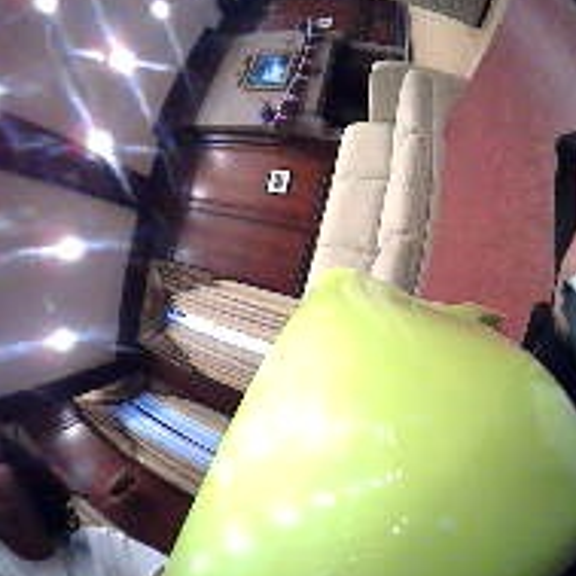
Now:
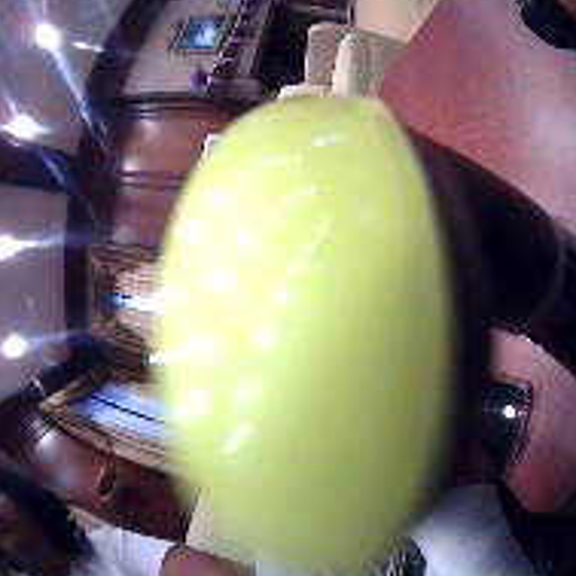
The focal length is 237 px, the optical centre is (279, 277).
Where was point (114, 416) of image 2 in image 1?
[146, 425]
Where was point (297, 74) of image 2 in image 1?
[361, 114]
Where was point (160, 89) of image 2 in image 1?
[231, 123]
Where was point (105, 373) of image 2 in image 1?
[146, 382]
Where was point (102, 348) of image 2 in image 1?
[148, 359]
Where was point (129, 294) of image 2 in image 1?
[184, 312]
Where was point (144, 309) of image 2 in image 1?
[197, 329]
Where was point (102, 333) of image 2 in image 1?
[151, 344]
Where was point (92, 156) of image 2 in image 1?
[164, 179]
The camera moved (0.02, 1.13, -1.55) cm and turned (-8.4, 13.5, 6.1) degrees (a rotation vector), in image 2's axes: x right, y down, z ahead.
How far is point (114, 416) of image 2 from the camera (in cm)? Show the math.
Same point in image 1: (146, 425)
Lens distortion: too large to triangulate
Depth by eye ≈ 286.9 cm
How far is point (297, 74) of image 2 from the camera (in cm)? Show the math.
Same point in image 1: (361, 114)
Lens distortion: too large to triangulate
Depth by eye ≈ 248.9 cm
